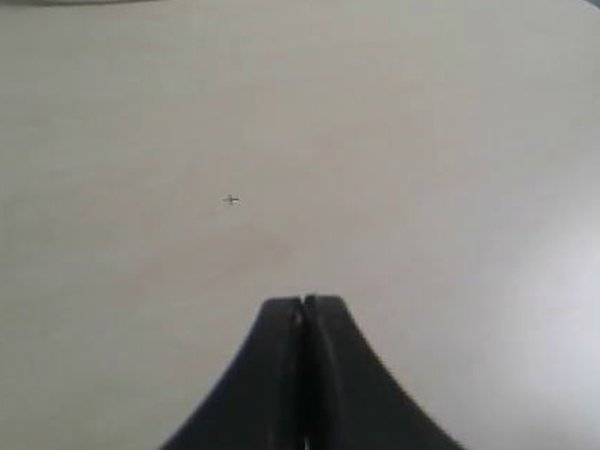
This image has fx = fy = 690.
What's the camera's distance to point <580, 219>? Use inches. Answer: I'd say 20.3 in.
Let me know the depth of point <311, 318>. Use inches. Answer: Around 4.2 in.
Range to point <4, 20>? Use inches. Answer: About 20.1 in from the camera.
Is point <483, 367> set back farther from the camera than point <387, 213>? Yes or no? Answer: No
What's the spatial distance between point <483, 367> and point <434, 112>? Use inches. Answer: Roughly 10.5 in in a straight line.
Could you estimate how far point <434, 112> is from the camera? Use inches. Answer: Depth: 23.0 in.
